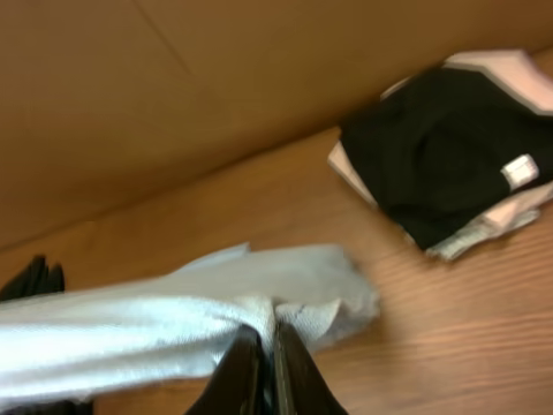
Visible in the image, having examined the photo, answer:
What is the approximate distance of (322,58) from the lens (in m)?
0.537

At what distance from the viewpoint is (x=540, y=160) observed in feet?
1.387

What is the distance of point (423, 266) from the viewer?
21.20 inches

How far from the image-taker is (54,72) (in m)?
0.458

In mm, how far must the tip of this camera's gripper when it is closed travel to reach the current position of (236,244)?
576

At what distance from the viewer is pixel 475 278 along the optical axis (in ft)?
1.667

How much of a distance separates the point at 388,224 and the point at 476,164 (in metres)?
0.177

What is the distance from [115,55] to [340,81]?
1.073ft

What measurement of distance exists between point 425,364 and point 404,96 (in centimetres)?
34.6

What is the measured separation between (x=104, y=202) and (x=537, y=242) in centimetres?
76.9

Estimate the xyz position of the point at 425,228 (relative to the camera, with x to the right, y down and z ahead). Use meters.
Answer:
(0.183, 0.026, 0.465)

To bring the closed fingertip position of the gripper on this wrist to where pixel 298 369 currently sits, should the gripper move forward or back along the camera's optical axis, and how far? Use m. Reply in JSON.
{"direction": "back", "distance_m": 0.028}

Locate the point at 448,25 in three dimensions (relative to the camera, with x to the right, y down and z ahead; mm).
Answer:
(243, -256, 530)

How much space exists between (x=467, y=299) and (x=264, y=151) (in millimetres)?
425

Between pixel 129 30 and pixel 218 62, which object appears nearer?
pixel 129 30

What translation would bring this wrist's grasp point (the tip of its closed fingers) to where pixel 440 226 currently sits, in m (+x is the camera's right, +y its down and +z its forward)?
(0.202, -0.011, 0.364)

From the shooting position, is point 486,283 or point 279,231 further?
point 279,231

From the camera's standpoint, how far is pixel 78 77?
0.474 meters

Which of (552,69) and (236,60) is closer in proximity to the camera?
(236,60)

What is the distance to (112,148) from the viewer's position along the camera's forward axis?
0.621 metres

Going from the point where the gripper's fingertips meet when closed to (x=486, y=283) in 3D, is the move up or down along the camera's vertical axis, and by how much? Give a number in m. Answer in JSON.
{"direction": "down", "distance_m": 0.066}

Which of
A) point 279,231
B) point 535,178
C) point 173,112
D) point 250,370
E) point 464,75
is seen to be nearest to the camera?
point 250,370

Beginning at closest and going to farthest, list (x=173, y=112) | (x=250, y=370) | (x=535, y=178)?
(x=250, y=370)
(x=535, y=178)
(x=173, y=112)

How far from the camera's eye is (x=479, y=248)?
20.50 inches

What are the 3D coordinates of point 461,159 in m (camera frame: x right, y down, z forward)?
(0.213, -0.055, 0.435)

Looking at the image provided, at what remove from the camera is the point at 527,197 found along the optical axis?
0.455 metres

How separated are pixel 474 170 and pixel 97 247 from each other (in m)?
0.719
